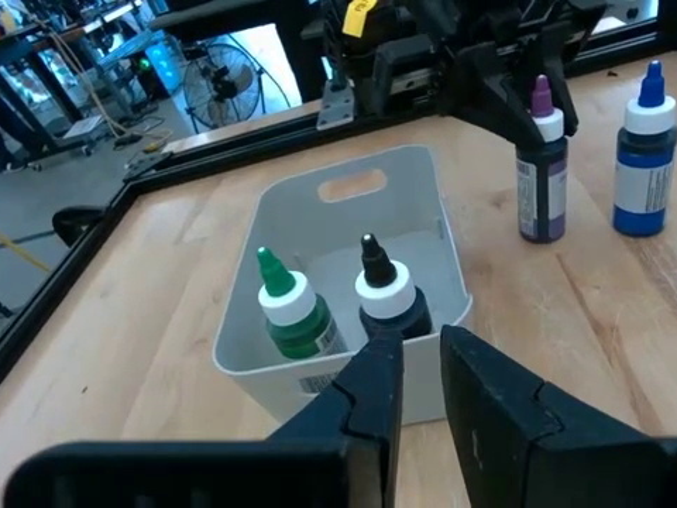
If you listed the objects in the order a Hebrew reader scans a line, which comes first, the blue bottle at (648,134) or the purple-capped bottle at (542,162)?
the blue bottle
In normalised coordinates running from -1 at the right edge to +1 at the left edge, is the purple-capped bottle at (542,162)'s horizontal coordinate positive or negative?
negative
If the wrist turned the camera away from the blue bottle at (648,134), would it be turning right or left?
left
